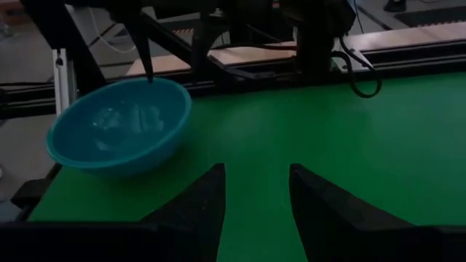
Q: In this image, is the light blue bowl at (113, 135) less than 30 cm from the tips of the fingers?
(A) Yes
(B) No
A: (A)
